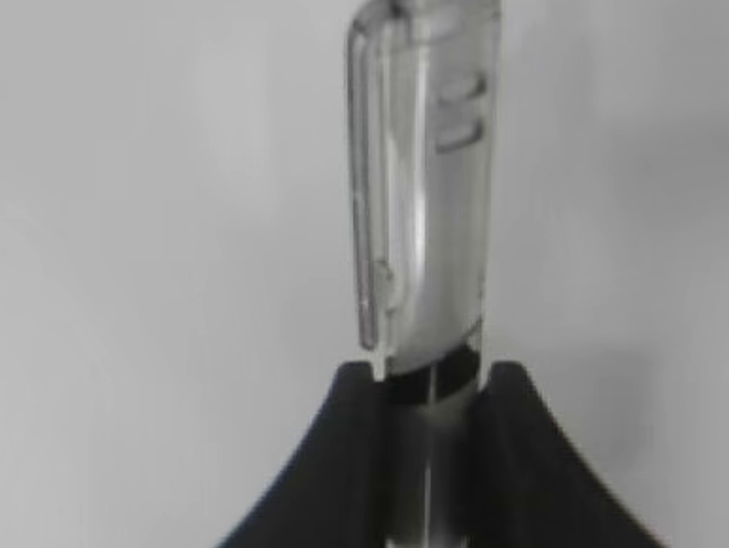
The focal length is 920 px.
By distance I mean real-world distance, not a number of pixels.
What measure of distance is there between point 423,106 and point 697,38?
53 mm

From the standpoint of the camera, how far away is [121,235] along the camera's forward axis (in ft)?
0.527

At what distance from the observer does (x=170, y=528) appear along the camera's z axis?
185 mm

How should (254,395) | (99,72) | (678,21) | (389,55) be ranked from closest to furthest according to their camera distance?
(389,55) < (678,21) < (99,72) < (254,395)

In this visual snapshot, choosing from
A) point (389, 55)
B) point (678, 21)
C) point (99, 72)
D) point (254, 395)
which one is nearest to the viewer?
point (389, 55)

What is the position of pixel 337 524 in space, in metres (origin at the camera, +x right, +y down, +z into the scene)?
(-0.002, 0.021, 0.082)

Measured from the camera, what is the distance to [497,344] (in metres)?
0.155

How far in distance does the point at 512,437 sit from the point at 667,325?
0.206ft

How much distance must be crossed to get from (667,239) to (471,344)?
0.151 feet

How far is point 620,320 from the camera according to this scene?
14.9 centimetres

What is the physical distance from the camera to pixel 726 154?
0.134 meters

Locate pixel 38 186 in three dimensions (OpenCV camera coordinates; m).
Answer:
(-0.054, -0.015, 0.160)

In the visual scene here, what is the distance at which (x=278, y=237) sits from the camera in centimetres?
15.5

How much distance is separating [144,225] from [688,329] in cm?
9.1

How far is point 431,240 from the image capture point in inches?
4.22

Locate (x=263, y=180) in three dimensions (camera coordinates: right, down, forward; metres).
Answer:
(-0.016, -0.015, 0.151)

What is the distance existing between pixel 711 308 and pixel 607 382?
0.021 m

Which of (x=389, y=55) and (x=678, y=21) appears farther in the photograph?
(x=678, y=21)

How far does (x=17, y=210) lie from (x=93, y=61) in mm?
31

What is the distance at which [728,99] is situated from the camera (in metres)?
0.131

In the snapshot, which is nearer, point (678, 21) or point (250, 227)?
point (678, 21)

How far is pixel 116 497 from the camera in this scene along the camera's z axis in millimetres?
185

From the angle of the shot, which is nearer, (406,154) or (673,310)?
(406,154)
